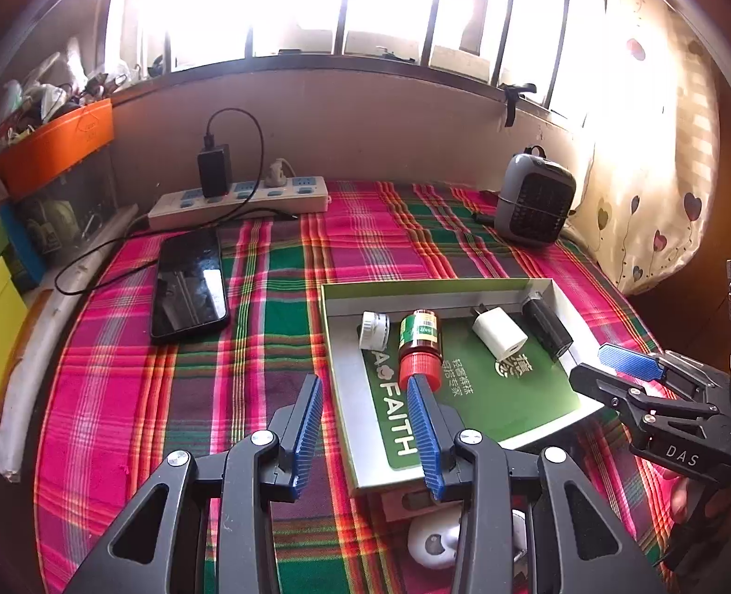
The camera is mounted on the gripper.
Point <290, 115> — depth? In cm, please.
37.3 centimetres
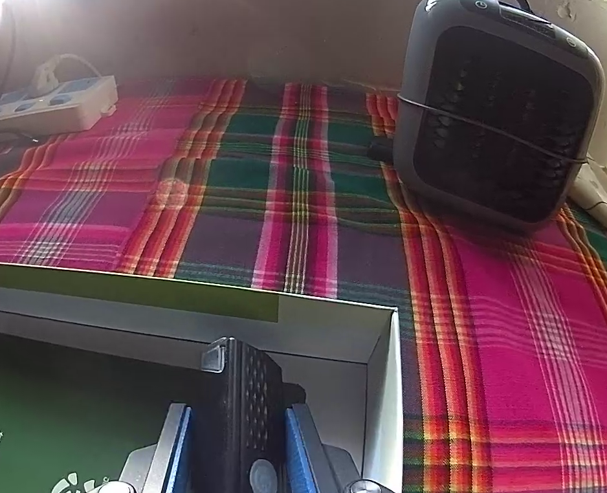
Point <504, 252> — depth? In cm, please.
22.2 centimetres
